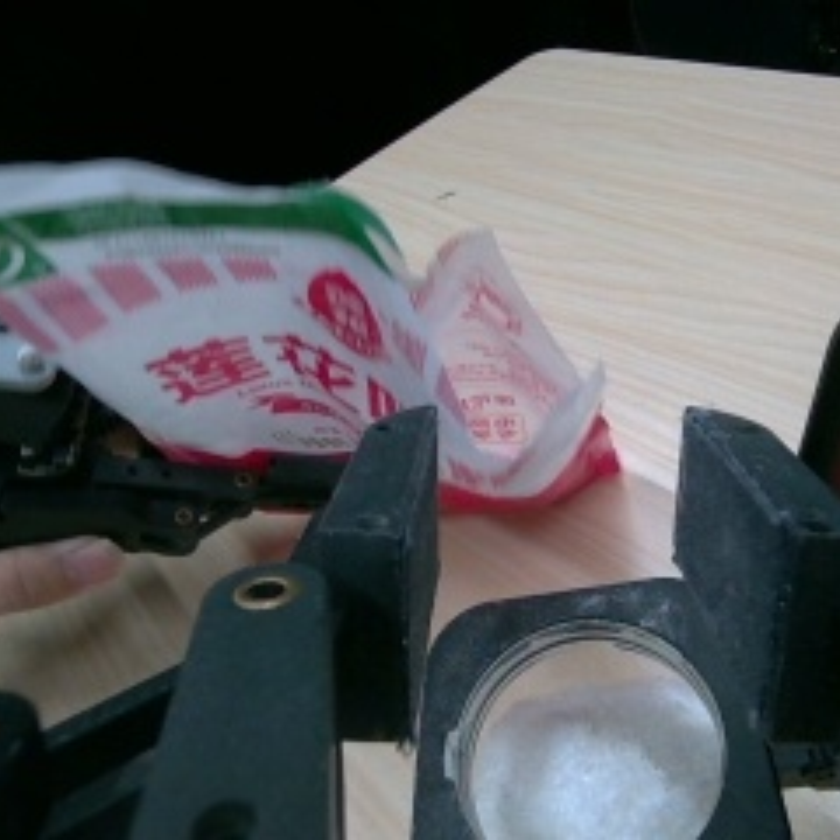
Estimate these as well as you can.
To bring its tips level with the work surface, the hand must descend 15.7 cm.
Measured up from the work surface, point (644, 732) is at 7.3 cm.
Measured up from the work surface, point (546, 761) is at 7.2 cm.
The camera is 24.0 cm above the work surface.
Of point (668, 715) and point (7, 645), point (668, 715) is higher.
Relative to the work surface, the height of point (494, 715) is 7.5 cm.
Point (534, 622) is 8.2 cm above the work surface.
